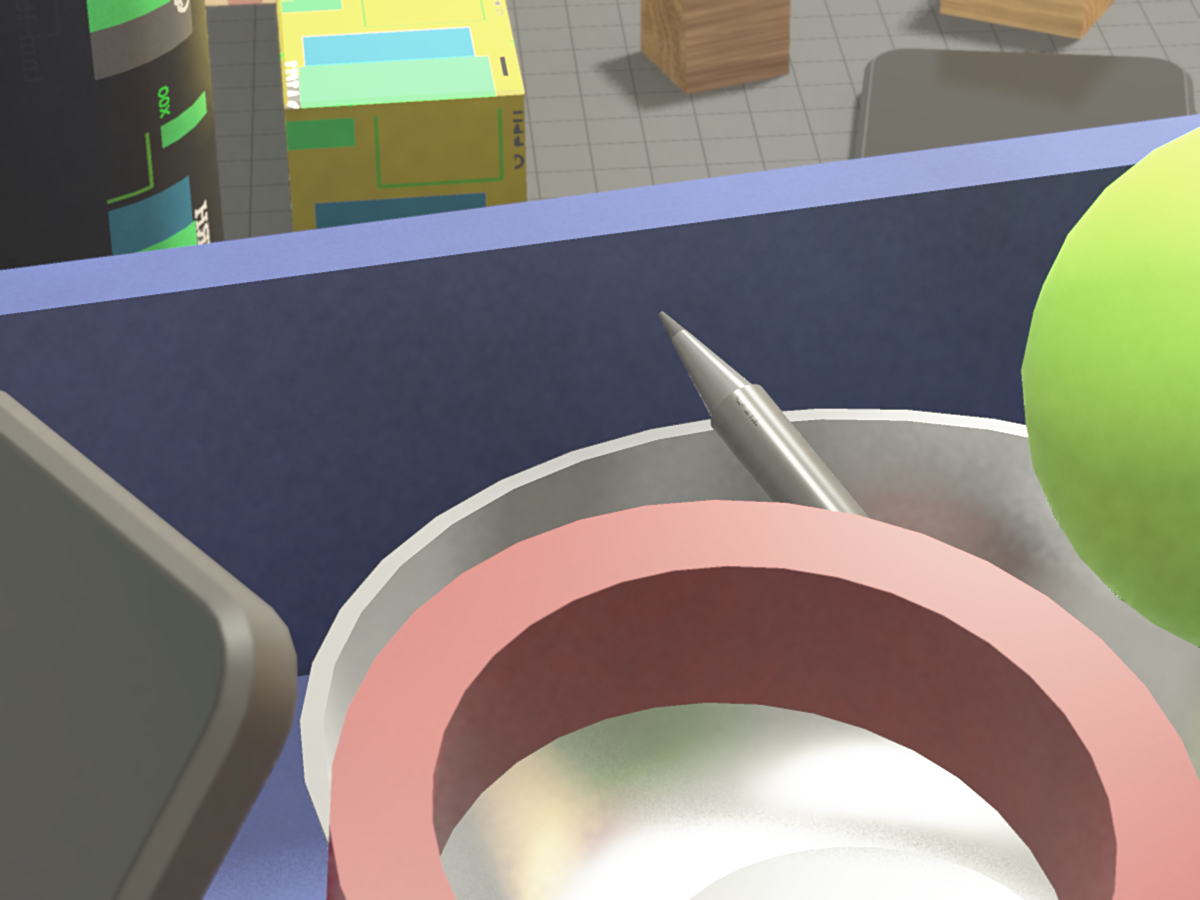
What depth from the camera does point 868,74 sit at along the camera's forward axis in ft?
2.32

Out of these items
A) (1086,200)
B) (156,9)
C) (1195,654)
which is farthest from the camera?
(156,9)

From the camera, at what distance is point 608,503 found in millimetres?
495

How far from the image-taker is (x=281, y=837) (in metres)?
0.50

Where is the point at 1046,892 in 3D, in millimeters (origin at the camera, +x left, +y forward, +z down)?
(-64, 478, 63)

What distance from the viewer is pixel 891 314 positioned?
52.7 centimetres

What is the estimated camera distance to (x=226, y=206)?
0.68 meters

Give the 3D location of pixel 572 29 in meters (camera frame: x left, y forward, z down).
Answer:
(0.006, 0.748, -0.094)

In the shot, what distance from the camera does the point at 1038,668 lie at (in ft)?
1.28

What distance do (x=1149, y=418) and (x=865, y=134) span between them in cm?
27.9

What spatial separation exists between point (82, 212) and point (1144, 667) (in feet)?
0.68

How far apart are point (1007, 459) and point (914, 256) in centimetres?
4.2

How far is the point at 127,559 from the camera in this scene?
28.9 cm

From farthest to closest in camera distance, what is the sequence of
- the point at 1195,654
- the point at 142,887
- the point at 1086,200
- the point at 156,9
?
the point at 156,9 > the point at 1086,200 > the point at 1195,654 > the point at 142,887

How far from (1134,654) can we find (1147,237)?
0.305ft

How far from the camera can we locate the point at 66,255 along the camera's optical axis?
0.59 m

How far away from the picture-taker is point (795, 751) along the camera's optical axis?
499 mm

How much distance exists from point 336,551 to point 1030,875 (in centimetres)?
12.0

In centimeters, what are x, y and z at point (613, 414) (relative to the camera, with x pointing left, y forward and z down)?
(-0.2, 52.3, -0.6)

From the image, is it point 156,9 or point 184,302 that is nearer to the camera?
point 184,302

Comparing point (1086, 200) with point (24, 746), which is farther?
point (1086, 200)

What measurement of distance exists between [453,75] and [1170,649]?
0.21 metres

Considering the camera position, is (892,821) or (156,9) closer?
(892,821)
